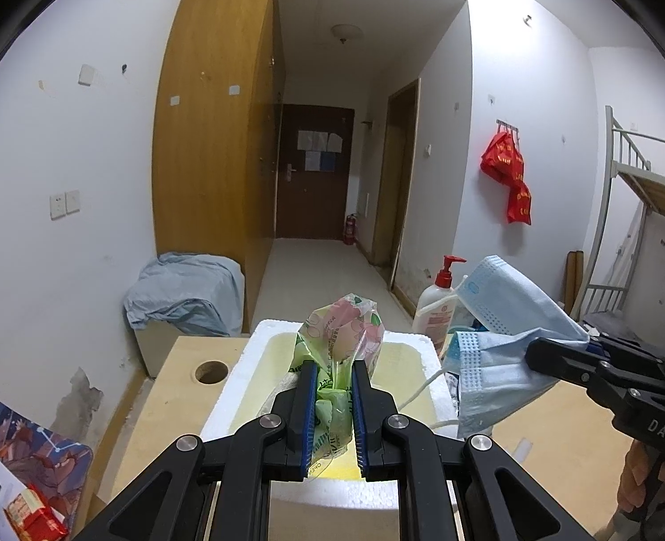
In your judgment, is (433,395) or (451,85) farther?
(451,85)

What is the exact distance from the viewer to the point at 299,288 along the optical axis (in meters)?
2.49

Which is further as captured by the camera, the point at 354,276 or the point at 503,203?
the point at 354,276

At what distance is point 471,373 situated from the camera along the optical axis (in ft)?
0.38

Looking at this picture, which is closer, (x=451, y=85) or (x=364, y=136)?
(x=451, y=85)

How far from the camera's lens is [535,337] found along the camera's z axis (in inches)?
4.59

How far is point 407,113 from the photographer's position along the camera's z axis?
2279mm

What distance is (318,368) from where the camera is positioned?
0.11 meters

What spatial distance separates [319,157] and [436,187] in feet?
7.88

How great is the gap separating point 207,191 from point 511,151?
1.81m

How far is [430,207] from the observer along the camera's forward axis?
1905 millimetres

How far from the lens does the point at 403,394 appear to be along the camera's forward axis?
0.774 ft

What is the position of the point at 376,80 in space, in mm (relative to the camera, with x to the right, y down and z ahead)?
(595, -2620, 3049)

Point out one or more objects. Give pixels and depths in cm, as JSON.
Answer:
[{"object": "white foam box", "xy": [224, 401], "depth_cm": 16.6}, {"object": "masks", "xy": [503, 330], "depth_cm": 13.9}]

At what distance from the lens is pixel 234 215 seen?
1473 mm

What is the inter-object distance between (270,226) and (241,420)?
314.8cm

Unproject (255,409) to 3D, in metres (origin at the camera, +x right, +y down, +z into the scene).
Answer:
(-0.062, 0.110, 0.193)

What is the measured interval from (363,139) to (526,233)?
9.270 ft
